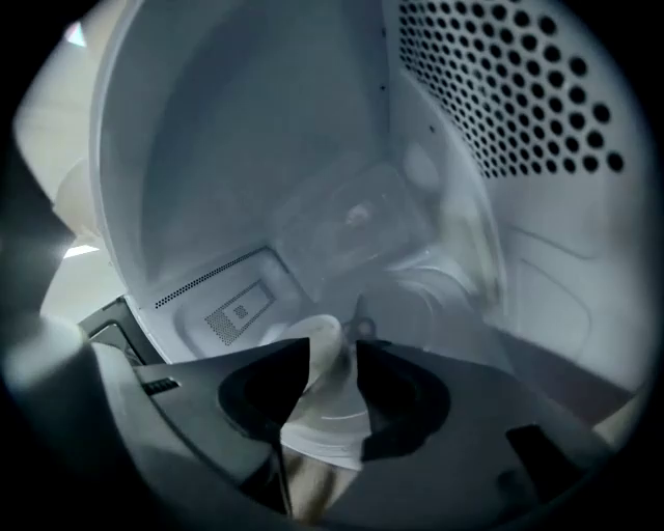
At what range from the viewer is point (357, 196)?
238 millimetres

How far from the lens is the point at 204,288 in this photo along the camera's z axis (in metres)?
0.186

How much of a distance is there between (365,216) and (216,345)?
0.999ft

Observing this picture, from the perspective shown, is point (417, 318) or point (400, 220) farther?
point (400, 220)

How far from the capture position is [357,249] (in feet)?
0.928

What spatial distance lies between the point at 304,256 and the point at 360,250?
0.375 ft

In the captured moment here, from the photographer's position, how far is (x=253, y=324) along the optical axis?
24.6 centimetres

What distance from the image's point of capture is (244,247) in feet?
0.796

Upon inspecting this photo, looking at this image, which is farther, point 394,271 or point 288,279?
point 288,279

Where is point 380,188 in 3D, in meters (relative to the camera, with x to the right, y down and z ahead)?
(0.070, -0.115, 0.222)

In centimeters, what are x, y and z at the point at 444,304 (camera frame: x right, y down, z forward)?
(10.6, 4.0, 13.0)

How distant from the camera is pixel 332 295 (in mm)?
310

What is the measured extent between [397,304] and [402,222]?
0.138 metres

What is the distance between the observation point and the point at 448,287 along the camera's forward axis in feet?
0.486

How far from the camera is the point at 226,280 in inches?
8.83

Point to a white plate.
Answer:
(323, 415)

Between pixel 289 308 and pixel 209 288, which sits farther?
pixel 289 308

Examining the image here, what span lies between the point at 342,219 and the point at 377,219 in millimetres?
58
